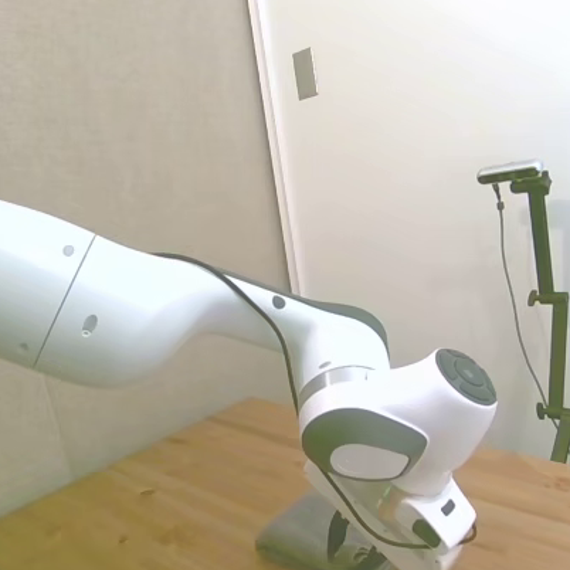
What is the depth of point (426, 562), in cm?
58.5
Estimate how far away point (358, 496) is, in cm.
62.1
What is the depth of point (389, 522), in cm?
60.5
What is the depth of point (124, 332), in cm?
37.8
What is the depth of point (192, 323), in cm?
43.7
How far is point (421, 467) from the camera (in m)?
0.52
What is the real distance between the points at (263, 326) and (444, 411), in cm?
18.6
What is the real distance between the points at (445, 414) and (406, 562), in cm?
21.7
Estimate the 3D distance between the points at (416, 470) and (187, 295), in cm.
26.4
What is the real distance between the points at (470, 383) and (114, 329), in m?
0.29
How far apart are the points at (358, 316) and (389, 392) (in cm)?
10.8
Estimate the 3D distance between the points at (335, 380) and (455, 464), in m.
0.14
